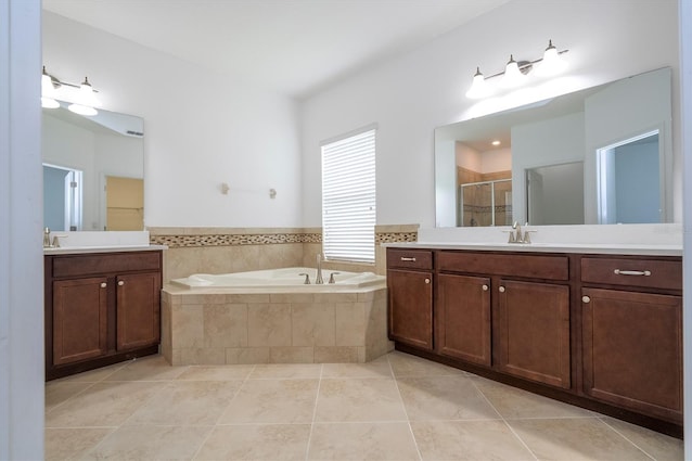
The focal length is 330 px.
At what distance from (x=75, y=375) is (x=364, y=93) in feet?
11.4

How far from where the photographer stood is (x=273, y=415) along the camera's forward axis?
5.80 ft

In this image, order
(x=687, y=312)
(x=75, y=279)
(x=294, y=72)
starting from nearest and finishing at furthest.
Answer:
(x=687, y=312)
(x=75, y=279)
(x=294, y=72)

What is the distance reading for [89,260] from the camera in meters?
2.34

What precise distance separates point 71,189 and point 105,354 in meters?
1.32

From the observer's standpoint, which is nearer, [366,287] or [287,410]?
[287,410]

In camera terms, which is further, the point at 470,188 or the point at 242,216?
the point at 242,216

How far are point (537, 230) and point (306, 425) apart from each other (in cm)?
198

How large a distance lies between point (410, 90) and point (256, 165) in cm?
188

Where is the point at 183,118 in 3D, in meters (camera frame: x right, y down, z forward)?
(-1.61, -1.11, 3.26)

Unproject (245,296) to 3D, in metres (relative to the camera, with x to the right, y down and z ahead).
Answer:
(-0.76, 0.50, 2.51)

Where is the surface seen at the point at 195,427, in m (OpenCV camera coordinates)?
(-0.76, 1.00, 1.66)

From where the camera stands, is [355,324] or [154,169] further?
[154,169]

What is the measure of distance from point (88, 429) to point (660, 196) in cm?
333

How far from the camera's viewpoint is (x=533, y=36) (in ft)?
7.81

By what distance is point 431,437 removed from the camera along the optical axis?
1.57 m

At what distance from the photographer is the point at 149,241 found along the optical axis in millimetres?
2989

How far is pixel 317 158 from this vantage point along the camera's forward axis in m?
4.06

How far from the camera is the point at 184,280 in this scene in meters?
2.89

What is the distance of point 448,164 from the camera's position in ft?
9.41

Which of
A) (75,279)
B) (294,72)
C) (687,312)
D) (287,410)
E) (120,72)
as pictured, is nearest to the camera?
(687,312)

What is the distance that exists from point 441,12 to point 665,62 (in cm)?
150

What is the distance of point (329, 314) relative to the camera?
2.53 metres
